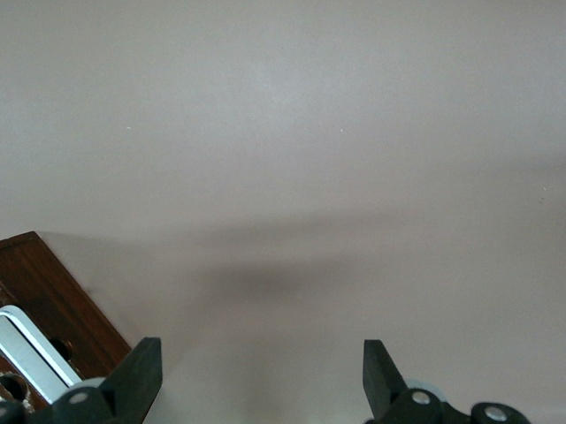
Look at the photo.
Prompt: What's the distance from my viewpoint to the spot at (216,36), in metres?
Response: Somewhere near 0.488 metres.

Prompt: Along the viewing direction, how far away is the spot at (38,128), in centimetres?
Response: I'd say 52.0 centimetres.

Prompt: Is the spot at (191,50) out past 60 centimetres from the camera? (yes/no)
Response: no

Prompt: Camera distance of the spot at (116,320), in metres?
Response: The camera is 0.602 metres from the spot at (116,320).

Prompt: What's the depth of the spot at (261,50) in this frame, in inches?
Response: The camera is 19.4 inches from the spot at (261,50).

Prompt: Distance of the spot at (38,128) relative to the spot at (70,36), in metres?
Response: Straight line: 0.145 metres.

